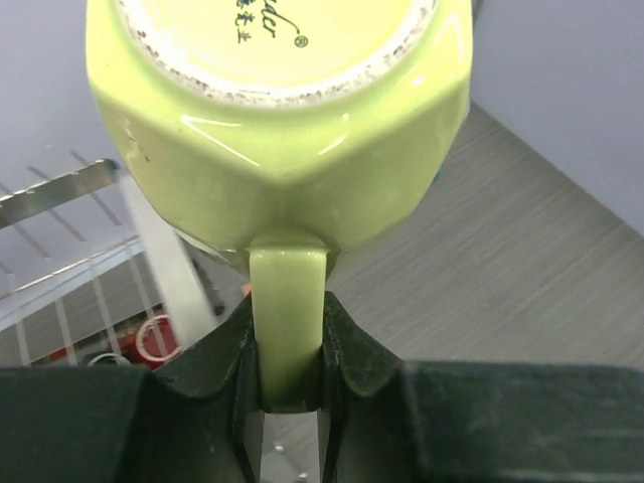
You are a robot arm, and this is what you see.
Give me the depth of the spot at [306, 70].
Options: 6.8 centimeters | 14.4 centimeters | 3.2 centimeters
6.8 centimeters
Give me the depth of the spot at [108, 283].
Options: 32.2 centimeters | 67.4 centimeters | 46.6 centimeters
67.4 centimeters
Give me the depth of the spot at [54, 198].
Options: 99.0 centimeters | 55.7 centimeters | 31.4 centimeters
31.4 centimeters
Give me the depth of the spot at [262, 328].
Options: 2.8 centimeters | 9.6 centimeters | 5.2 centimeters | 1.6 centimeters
9.6 centimeters
